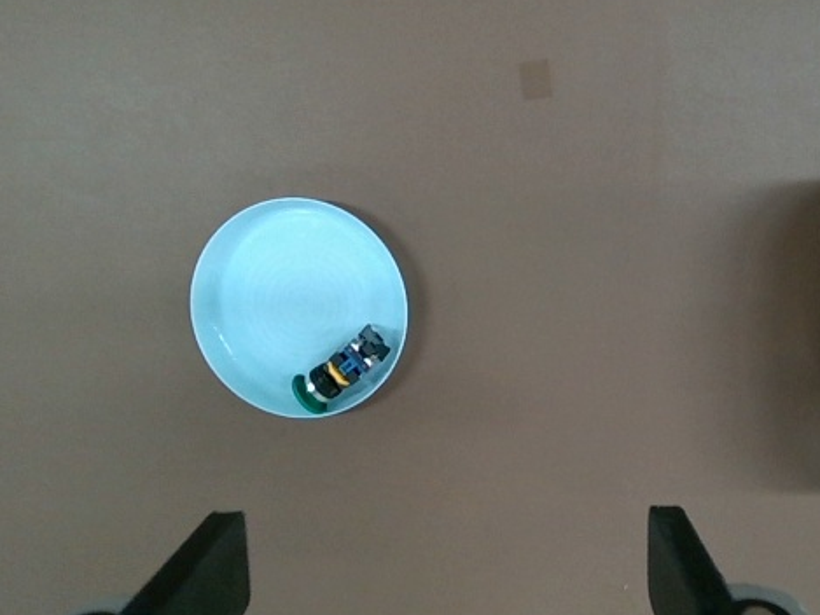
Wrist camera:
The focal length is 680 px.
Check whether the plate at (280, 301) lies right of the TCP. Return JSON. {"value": false}
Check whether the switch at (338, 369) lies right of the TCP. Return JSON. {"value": false}
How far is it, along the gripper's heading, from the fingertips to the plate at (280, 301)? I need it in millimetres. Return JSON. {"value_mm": 413}
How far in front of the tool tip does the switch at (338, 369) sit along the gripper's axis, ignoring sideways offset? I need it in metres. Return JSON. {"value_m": 0.37}
